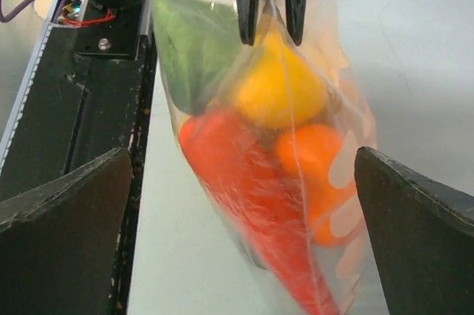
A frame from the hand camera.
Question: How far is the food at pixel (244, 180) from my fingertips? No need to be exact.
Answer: 2 inches

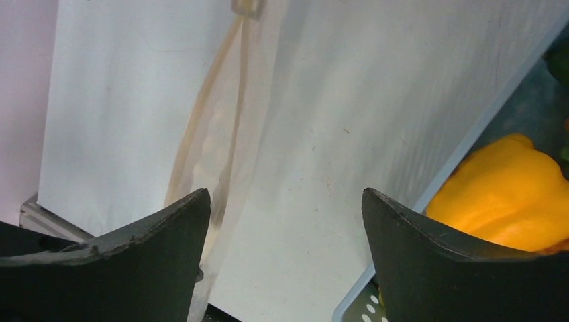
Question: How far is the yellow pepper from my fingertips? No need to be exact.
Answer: 5 inches

